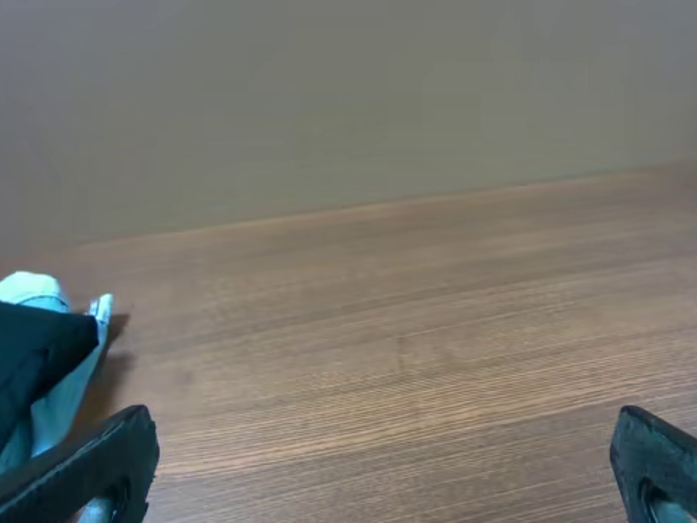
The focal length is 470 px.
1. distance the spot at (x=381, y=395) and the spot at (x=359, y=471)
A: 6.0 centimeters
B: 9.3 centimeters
A
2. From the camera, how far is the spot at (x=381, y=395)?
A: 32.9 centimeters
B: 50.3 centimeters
A
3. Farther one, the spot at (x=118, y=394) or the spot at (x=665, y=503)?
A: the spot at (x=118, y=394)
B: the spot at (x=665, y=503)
A
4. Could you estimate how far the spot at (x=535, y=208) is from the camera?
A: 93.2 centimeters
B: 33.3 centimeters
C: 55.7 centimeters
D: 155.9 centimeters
C
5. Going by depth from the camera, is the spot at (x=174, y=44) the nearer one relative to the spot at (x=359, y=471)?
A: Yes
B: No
B
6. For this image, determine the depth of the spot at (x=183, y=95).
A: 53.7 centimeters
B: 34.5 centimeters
A
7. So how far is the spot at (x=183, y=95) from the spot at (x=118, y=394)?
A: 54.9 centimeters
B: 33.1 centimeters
B
